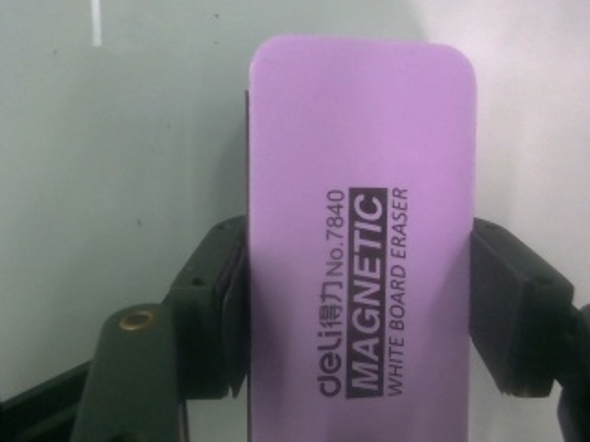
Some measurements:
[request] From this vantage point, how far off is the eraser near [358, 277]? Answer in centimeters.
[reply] 7.7
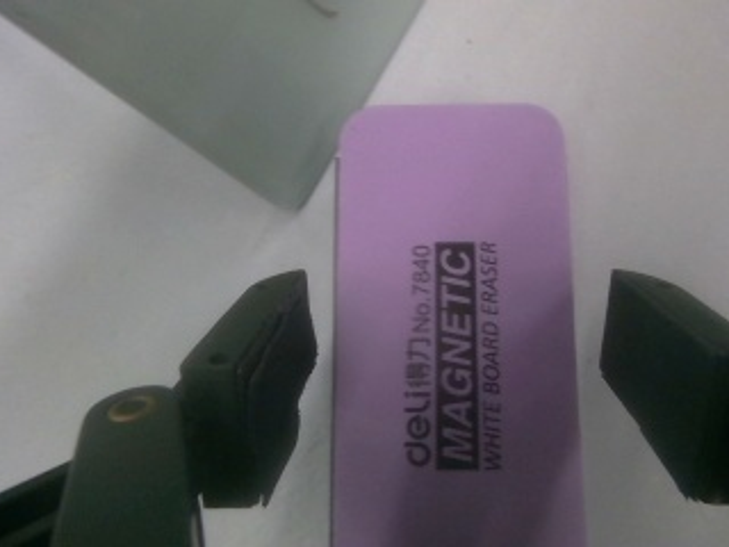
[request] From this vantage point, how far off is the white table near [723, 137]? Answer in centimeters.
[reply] 13.1
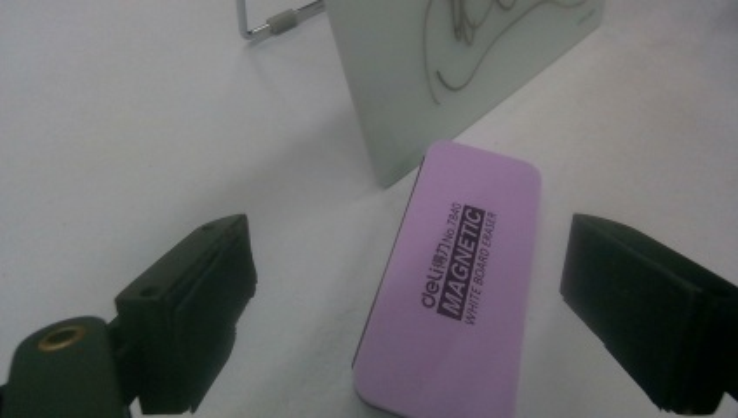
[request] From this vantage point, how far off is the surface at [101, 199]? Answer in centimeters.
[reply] 18.0
